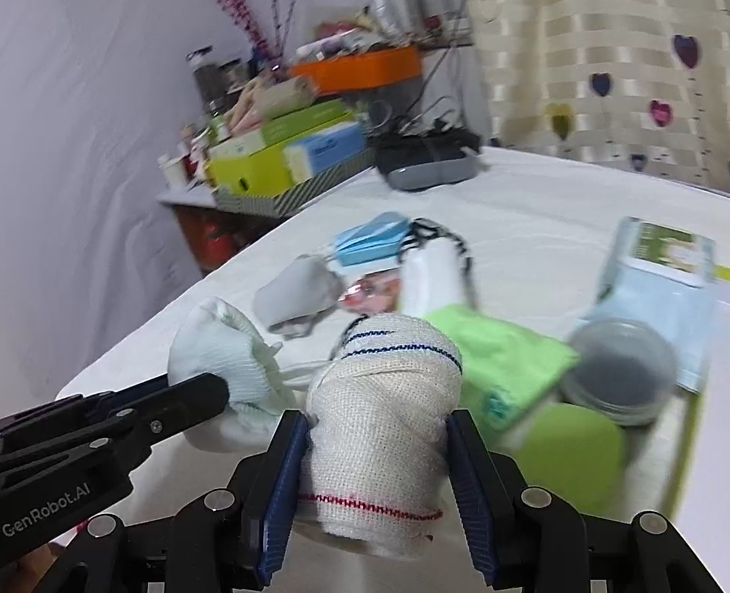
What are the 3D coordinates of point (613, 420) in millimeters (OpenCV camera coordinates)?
(117, 57, 158)

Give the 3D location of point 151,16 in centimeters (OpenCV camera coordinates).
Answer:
(-62.8, -83.6, 85.6)

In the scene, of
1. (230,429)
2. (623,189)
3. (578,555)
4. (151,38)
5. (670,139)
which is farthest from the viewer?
(151,38)

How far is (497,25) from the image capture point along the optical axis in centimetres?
55.8

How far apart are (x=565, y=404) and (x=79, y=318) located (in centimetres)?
126.0

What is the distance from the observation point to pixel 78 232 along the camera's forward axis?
3.102 feet

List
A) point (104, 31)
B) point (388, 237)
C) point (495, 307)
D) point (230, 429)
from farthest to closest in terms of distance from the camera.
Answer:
1. point (104, 31)
2. point (388, 237)
3. point (495, 307)
4. point (230, 429)

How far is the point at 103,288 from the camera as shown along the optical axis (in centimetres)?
104.0

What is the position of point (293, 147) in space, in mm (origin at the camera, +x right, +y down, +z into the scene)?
(-122, -255, 650)

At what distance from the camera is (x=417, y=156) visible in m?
0.540

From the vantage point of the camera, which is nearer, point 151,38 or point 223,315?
point 223,315

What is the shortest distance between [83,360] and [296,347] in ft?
3.510

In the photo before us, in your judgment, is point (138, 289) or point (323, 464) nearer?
point (323, 464)

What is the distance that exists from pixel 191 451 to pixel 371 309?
0.611 feet

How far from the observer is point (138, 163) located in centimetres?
102.1

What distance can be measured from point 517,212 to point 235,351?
0.391 meters

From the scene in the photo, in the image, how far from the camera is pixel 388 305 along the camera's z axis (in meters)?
0.336

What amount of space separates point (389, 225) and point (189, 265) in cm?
103.4

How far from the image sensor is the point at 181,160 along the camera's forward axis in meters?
1.030

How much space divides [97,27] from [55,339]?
0.924 metres

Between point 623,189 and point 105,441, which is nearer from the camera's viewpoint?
point 105,441

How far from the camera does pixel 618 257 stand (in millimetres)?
239

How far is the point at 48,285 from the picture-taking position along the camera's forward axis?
90.5 centimetres
